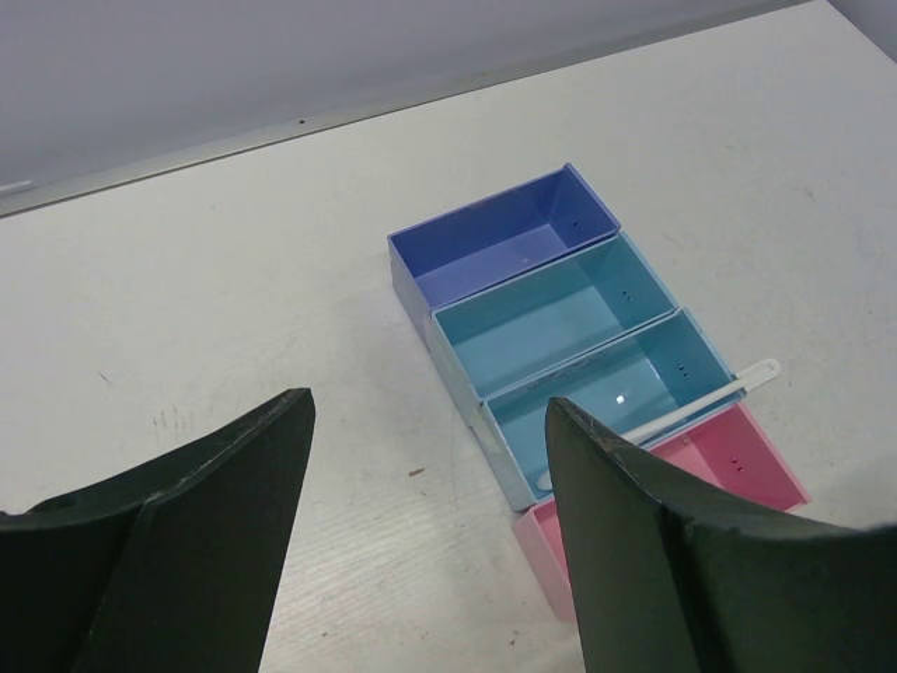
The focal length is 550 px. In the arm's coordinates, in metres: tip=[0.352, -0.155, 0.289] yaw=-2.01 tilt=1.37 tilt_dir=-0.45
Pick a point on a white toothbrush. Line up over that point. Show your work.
White toothbrush: pixel (761, 372)
Going straight down, the gripper lands at: (417, 543)
Gap right in the image ≈ 0.225 m
Gap up in the image ≈ 0.100 m
Image right, in the arm's axes = (cos(yaw), sin(yaw)) = (cos(-2.01), sin(-2.01)) = (-0.425, -0.905)
Image up, in the arm's axes = (-sin(yaw), cos(yaw)) = (0.905, -0.425)
Move = gap right × image right + gap up × image up = 0.225 × (-0.425, -0.905) + 0.100 × (0.905, -0.425) = (-0.005, -0.246) m
Goal = tip + move = (0.352, -0.155) + (-0.005, -0.246) = (0.347, -0.401) m
Distance to move = √((-0.005)² + (-0.246)²) = 0.246 m
Lined up to begin with (within 0.02 m)? 0.246 ≥ 0.02, so no
